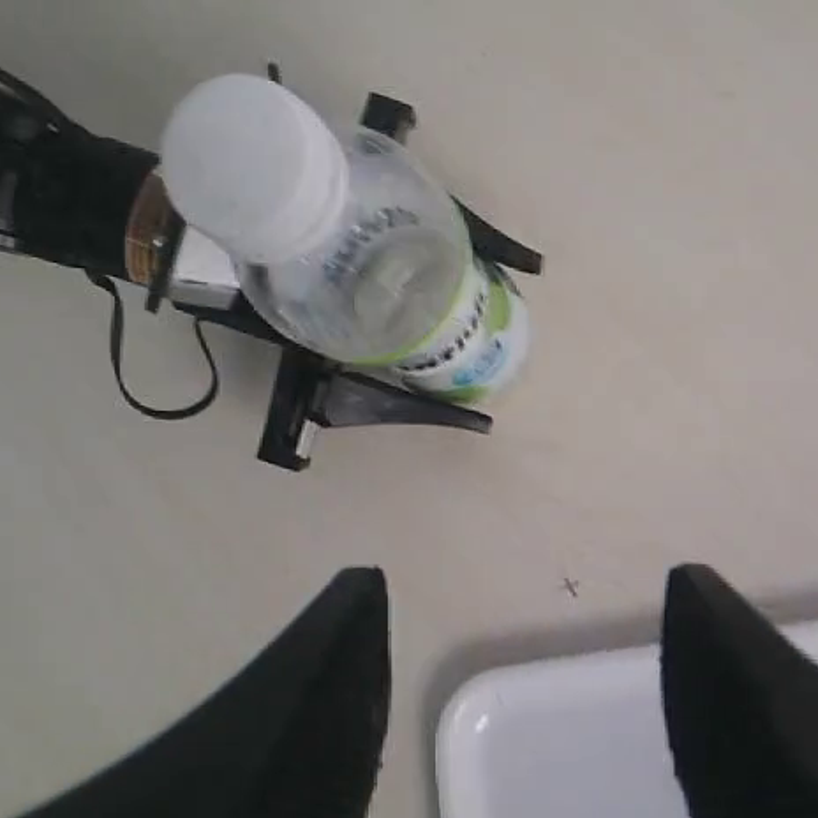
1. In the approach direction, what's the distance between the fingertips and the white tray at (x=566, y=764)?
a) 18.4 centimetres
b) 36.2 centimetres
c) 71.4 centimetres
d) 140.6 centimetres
a
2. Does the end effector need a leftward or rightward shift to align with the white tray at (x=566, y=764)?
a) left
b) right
b
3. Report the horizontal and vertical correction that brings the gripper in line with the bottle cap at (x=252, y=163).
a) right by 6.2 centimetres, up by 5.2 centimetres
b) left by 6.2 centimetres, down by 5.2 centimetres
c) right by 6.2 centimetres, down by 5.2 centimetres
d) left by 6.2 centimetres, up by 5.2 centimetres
d
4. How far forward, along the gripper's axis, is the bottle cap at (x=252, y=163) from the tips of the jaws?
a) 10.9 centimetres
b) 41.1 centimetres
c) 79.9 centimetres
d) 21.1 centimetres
a
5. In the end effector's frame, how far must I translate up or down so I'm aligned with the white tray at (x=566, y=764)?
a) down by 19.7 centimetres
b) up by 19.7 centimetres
a
